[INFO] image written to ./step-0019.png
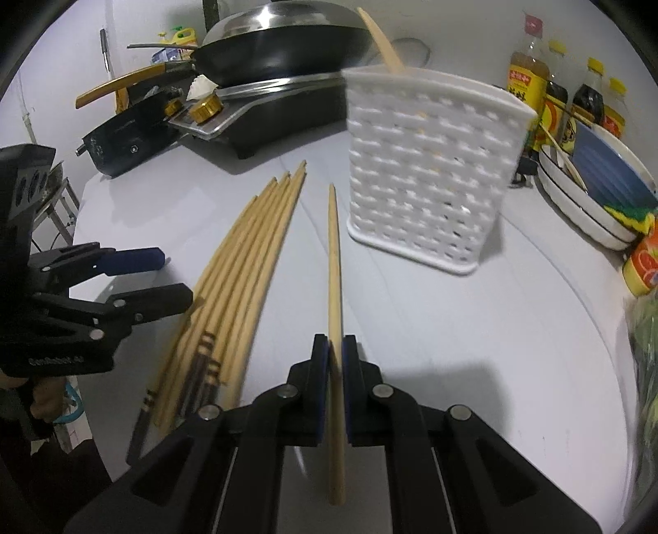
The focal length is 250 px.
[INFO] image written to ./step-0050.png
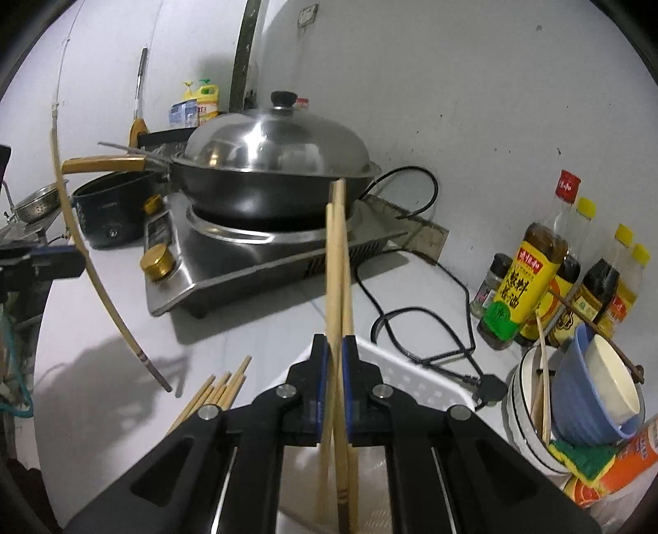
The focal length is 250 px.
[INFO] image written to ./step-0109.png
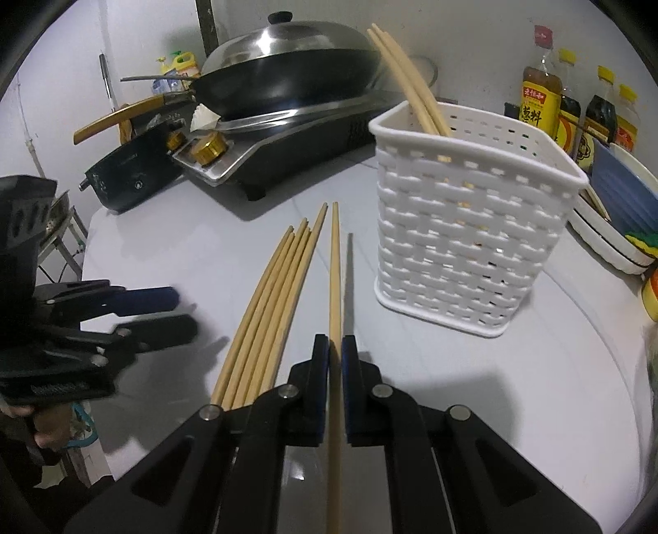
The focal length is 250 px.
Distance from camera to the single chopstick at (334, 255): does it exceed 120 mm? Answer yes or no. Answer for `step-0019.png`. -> yes
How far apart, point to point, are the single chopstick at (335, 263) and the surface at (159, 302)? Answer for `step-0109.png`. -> 135 mm
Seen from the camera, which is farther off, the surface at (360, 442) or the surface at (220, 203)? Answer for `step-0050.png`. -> the surface at (220, 203)
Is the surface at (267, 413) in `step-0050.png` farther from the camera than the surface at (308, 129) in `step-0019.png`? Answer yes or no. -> no
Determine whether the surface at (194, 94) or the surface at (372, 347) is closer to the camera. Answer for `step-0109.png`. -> the surface at (372, 347)
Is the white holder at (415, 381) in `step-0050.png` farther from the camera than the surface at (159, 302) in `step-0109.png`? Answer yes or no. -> no
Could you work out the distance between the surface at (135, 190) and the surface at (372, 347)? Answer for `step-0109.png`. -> 507 mm
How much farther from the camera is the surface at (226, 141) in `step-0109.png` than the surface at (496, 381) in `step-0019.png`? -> 120 mm
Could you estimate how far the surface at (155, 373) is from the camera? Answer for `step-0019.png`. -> 121 mm
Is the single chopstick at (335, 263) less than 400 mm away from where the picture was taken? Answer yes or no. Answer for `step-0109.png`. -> yes
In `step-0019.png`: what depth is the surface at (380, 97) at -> 96 mm
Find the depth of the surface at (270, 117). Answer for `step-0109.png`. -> 272 mm
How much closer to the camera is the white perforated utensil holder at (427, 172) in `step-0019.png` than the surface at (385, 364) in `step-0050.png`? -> 21 mm
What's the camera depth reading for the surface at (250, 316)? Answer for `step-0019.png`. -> 141 mm
